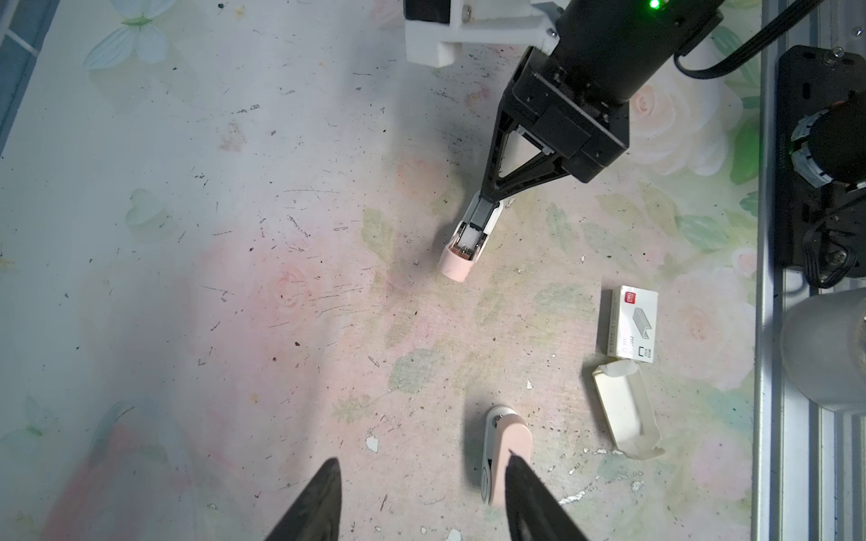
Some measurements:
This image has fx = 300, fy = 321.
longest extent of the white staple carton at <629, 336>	5.4 cm
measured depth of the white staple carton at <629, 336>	24.3 cm
